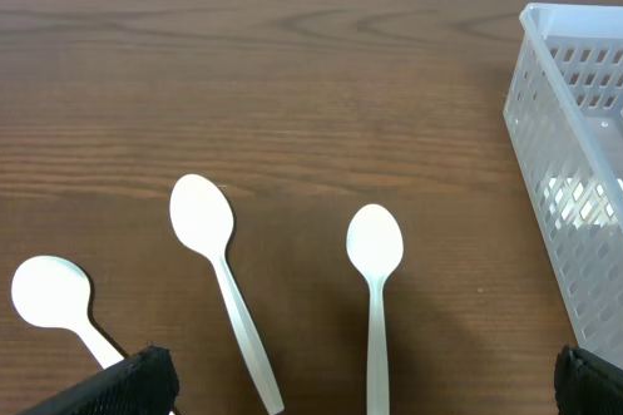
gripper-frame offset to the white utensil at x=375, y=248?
Shift 1.1 cm right, 5.8 cm down and 16.3 cm forward.
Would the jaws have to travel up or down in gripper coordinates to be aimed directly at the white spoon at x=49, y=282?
To aim directly at the white spoon at x=49, y=282, the end effector must shift, in its own frame, down.
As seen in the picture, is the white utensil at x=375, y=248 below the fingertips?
No.
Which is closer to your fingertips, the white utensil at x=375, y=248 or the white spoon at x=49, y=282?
That would be the white utensil.
